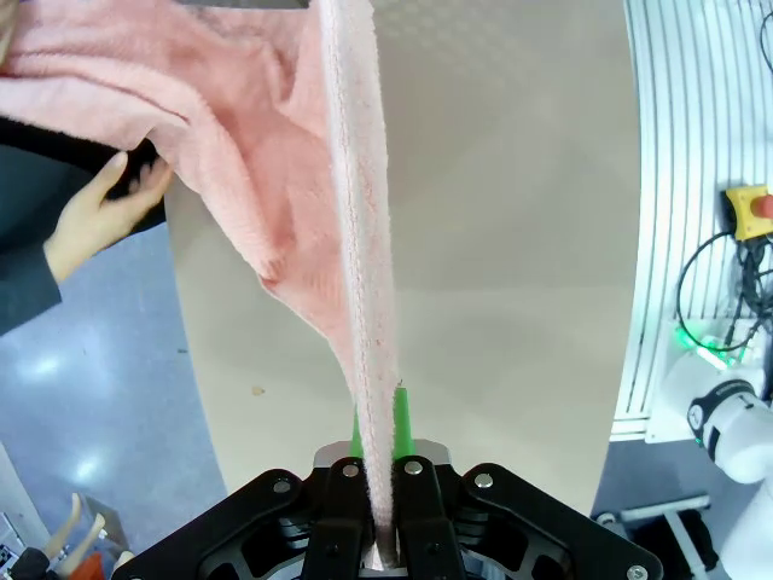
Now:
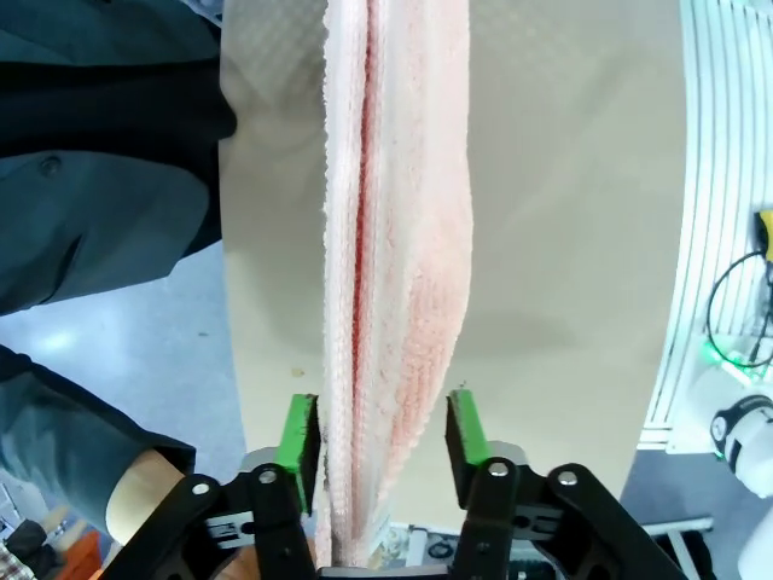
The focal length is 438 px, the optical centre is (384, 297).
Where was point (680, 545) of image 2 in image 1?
[677, 525]
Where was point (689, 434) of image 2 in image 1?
[666, 423]
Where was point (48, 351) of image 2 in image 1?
[37, 377]
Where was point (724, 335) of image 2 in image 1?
[696, 319]
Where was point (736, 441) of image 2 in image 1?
[714, 429]
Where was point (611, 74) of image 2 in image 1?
[551, 62]
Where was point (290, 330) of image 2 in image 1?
[246, 349]
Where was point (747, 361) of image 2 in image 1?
[722, 345]
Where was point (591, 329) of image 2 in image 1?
[548, 327]
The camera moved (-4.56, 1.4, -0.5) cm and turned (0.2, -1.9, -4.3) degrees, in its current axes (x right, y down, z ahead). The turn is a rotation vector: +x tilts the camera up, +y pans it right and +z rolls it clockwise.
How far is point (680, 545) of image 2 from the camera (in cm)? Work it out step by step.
Match in image 1: (677, 525)
Lens distortion: too large to triangulate
Estimated depth ≈ 144.0 cm
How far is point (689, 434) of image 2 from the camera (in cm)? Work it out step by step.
Match in image 1: (666, 423)
Lens distortion: too large to triangulate
Estimated depth ≈ 64.5 cm
